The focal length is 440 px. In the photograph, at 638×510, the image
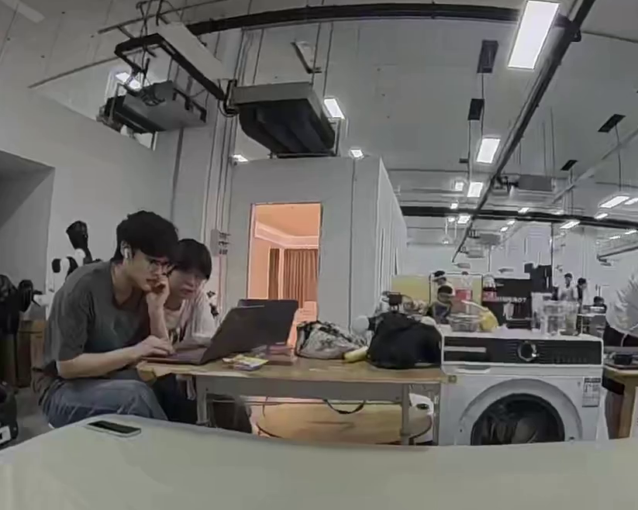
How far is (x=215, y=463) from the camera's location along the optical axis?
0.94m

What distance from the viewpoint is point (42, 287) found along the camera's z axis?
4.48 m

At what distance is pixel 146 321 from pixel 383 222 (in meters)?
5.82

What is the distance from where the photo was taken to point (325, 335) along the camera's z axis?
5.226ft

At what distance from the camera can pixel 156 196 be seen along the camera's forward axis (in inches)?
251.35

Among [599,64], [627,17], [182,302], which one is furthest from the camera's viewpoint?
[599,64]

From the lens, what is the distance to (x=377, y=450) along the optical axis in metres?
1.07

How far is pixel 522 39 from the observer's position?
357.6 centimetres

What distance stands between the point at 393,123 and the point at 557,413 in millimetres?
7993

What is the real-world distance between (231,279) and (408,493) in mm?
6233

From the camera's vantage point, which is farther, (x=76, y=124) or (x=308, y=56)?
(x=308, y=56)

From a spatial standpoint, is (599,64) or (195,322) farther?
(599,64)

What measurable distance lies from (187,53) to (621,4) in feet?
18.24

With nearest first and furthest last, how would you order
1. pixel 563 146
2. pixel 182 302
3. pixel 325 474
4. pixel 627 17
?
1. pixel 325 474
2. pixel 182 302
3. pixel 627 17
4. pixel 563 146

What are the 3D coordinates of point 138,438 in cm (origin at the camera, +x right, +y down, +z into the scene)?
(-50.9, 46.4, 107.8)

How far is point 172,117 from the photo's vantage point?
19.963ft

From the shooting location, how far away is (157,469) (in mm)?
872

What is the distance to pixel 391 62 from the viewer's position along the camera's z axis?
7.39m

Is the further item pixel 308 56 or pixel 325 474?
pixel 308 56

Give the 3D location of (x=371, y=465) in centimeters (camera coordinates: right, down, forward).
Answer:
(11.0, 49.1, 94.9)

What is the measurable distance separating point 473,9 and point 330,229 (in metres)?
3.82

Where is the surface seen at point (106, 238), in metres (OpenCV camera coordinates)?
(-2.756, -0.292, 5.421)

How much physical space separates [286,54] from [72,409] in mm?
7183
